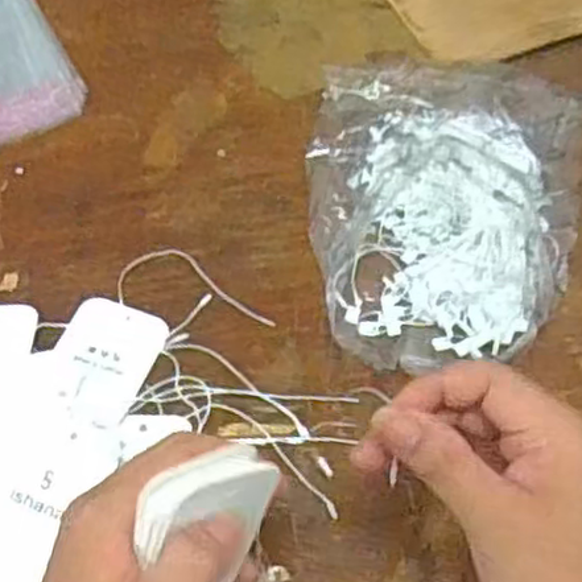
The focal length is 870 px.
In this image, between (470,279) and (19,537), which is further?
(470,279)

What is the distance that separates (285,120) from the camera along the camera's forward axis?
54.3 cm

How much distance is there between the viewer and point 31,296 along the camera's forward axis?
1.537 feet

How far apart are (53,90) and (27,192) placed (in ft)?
0.266

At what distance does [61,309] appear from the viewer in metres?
0.460

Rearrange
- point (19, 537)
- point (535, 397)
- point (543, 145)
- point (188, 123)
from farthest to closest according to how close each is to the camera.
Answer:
point (188, 123), point (543, 145), point (19, 537), point (535, 397)

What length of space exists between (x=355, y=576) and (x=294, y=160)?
0.825 feet

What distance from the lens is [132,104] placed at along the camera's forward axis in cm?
55.2

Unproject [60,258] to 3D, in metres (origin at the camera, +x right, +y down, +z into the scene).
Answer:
(-0.130, -0.018, 0.489)

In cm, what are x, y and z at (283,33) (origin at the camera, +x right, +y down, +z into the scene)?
(-0.5, -17.2, 59.0)

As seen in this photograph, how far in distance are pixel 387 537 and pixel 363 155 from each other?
8.32 inches

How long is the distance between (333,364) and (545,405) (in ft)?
0.496

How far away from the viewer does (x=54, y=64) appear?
0.573m

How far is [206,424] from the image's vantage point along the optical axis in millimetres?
422

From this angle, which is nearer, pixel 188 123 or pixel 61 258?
pixel 61 258

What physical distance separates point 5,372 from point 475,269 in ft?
0.805

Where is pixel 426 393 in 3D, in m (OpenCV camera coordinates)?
(0.050, 0.038, 0.316)

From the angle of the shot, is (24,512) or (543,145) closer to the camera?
(24,512)

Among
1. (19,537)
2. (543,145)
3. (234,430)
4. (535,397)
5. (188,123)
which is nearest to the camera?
(535,397)

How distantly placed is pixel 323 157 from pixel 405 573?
0.231 metres

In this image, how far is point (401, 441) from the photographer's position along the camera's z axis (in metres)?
0.309

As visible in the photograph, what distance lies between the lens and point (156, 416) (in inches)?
16.80

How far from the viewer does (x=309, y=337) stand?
45.1cm
